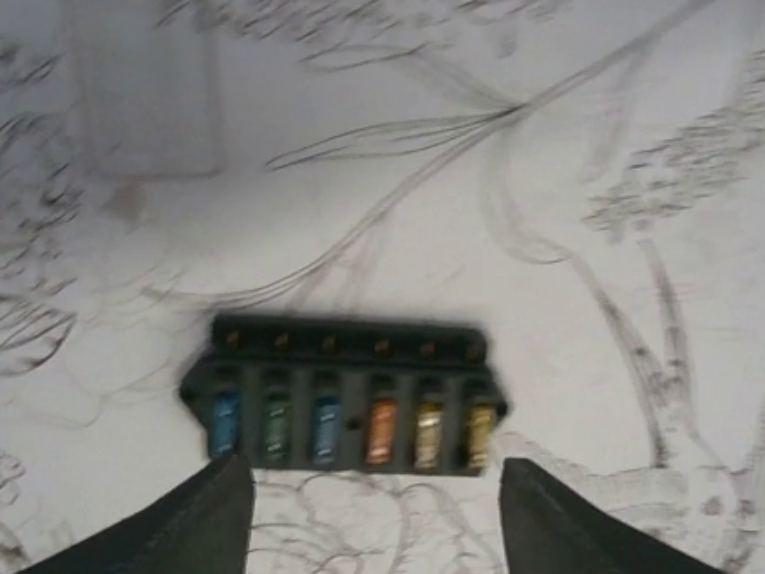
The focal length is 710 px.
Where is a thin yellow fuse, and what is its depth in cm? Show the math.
Pixel: (480, 422)
Edges: (481, 404), (481, 468)
Apparent size = 468 - 404 = 64 px
Real size ≈ 2.0 cm
Distance = focal length * real size / apparent size = 710 * 2.0 / 64 = 22.2 cm
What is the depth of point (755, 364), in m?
0.263
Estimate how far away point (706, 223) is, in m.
0.243
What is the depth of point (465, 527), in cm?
27.3
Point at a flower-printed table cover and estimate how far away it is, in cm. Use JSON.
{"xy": [588, 154], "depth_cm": 23.1}
